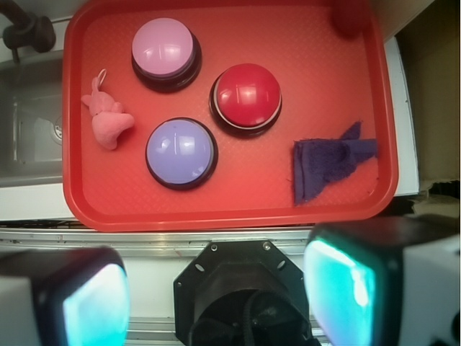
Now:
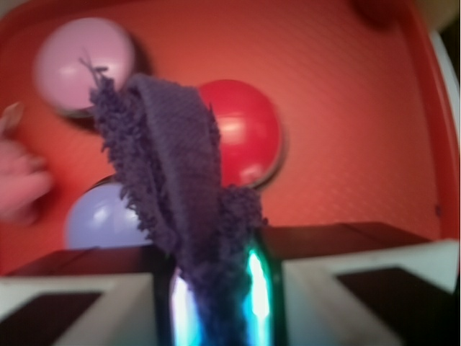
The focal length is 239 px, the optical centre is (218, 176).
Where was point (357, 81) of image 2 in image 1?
[329, 72]
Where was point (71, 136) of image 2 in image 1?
[144, 94]
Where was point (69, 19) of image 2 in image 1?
[142, 14]
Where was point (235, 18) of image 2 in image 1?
[255, 25]
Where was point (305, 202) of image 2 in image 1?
[290, 144]
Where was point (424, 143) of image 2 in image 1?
[370, 114]
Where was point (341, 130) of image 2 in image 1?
[316, 102]
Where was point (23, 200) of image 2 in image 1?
[118, 129]
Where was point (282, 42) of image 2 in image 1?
[283, 43]
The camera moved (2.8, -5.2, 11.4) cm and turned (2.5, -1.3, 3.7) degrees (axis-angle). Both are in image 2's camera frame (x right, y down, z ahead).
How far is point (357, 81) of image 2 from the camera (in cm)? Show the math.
Same point in image 1: (329, 72)
Lens distortion: too large to triangulate
Estimated depth ≈ 18.4 cm
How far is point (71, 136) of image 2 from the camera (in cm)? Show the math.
Same point in image 1: (144, 94)
Lens distortion: too large to triangulate
Estimated depth ≈ 19.1 cm
